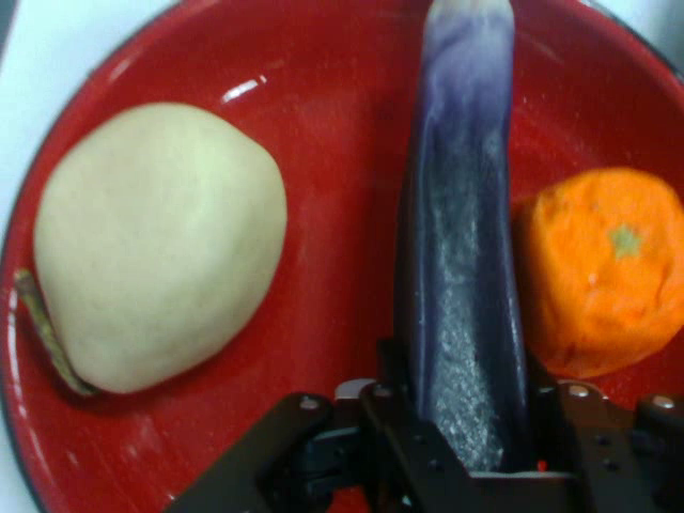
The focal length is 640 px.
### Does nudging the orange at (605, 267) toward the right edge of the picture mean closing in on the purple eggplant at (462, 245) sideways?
no

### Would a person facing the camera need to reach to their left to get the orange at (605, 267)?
yes

